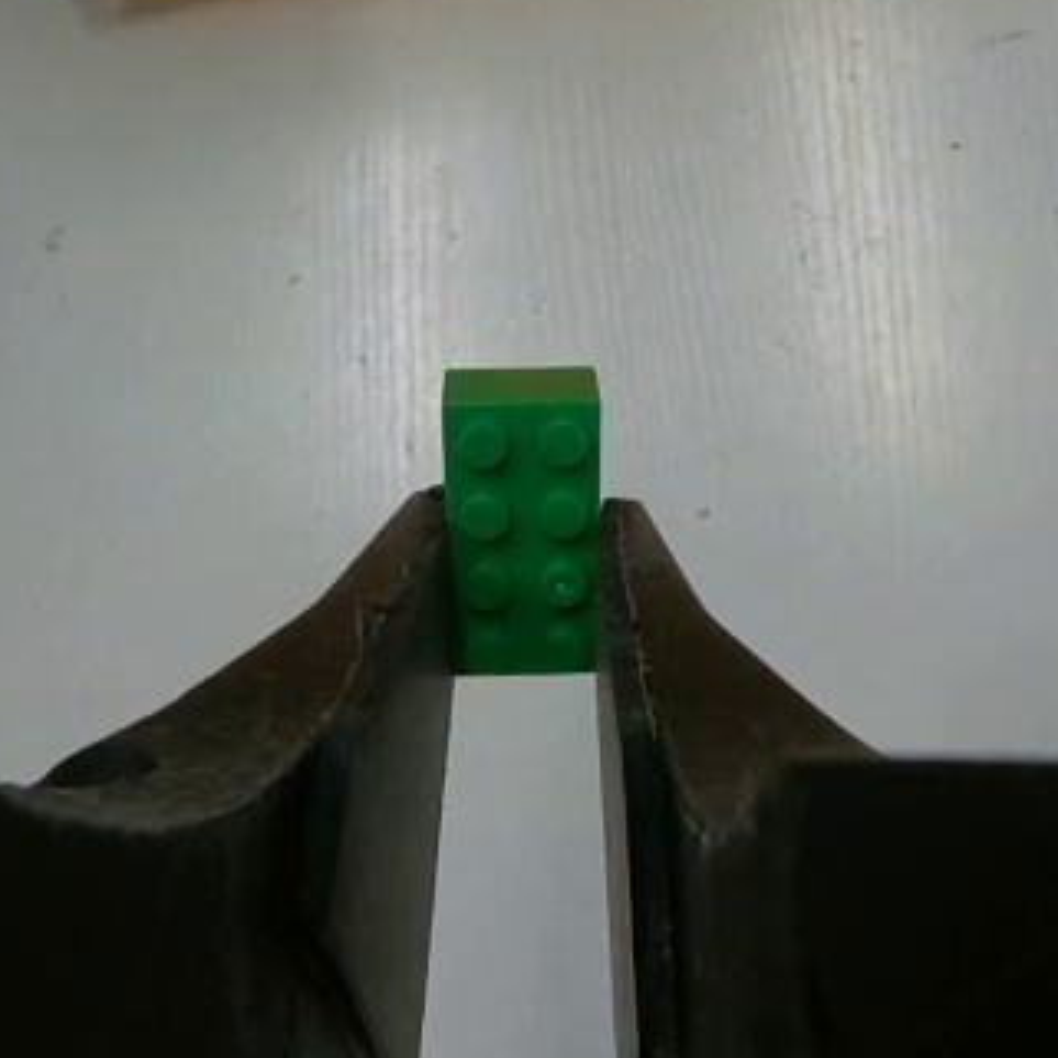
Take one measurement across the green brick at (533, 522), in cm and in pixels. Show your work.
True span ≈ 1.5 cm
Endpoints: (449, 522), (598, 522)
Span in pixels = 598 − 449 = 149 px
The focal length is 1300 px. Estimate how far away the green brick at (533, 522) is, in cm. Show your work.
Distance = focal length × true span ÷ span in pixels = 1300 × 1.5 ÷ 149 = 13.1 cm
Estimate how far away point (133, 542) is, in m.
0.389
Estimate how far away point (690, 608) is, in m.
0.106
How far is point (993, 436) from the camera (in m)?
0.352
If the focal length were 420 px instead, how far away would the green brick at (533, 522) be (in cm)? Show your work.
Distance = focal length × true span ÷ span in pixels = 420 × 1.5 ÷ 149 = 4.2 cm
